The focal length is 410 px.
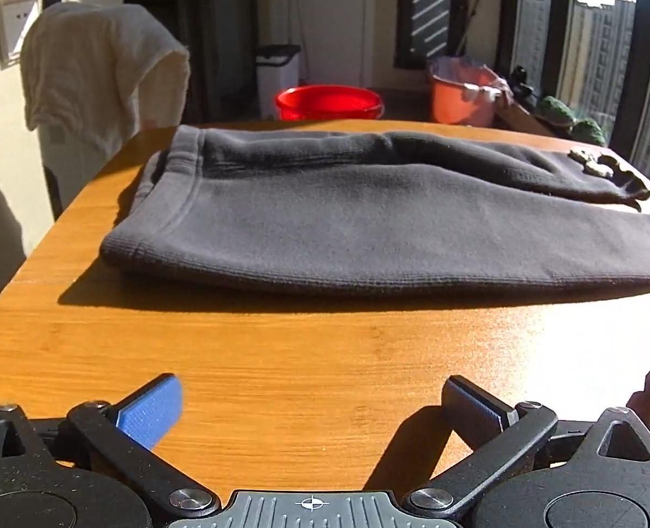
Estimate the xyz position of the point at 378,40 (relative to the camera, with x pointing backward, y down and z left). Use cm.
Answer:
(-225.6, -139.1, -33.9)

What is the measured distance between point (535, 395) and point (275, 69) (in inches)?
76.22

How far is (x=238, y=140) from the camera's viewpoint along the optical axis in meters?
0.252

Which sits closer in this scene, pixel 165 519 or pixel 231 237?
pixel 165 519

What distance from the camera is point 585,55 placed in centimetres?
142.9

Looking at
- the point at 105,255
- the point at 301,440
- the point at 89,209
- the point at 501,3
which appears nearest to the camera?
the point at 301,440

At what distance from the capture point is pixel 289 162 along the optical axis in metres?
0.244

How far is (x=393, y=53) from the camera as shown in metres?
2.323

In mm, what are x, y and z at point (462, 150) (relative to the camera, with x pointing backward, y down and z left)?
(-267, -79, -96)

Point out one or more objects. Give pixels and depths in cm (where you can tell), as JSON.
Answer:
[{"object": "red basin", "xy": [329, 104]}, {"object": "pale towel", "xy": [102, 69]}, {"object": "wooden table", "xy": [309, 358], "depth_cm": 15.9}]

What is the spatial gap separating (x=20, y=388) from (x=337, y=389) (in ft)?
0.450

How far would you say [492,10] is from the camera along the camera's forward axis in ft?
6.860

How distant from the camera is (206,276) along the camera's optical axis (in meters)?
0.176

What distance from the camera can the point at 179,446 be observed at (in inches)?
4.95

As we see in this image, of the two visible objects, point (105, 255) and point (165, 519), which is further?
point (105, 255)

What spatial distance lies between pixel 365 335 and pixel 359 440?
49mm

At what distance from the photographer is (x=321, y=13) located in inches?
82.91

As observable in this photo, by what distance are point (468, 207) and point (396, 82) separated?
241.5 cm
